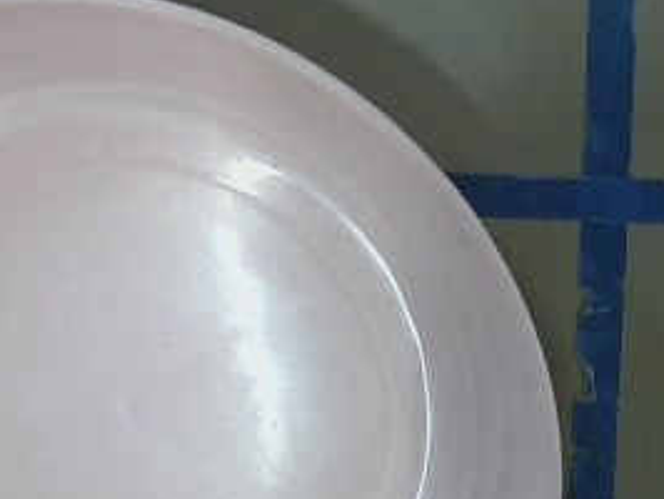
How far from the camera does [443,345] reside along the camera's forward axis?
0.259 metres

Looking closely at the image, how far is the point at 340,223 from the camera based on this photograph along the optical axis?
0.251 metres

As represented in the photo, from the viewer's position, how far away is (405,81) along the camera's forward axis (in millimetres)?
244

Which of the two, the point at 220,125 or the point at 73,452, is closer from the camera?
the point at 220,125

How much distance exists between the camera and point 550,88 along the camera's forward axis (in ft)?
0.778

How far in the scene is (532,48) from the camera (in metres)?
0.235

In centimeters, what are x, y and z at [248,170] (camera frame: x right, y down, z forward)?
(-1.8, -1.7, 25.2)

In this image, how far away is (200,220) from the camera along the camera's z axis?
10.23 inches

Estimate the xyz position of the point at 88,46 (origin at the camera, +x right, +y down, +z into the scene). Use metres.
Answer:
(-0.050, -0.043, 0.244)

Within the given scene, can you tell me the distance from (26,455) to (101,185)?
2.80 inches

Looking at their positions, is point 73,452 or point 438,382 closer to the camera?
point 438,382

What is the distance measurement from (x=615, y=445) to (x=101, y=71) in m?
0.139

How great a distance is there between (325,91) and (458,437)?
88 millimetres

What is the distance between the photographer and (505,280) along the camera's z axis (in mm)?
239

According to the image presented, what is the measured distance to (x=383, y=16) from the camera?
0.241 meters

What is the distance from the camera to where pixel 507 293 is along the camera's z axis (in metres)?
0.241

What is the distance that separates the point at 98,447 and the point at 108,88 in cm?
8.7

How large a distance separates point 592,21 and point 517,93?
0.071 ft

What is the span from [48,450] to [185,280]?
57 mm

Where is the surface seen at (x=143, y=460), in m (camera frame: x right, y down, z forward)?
(-0.044, 0.049, 0.282)
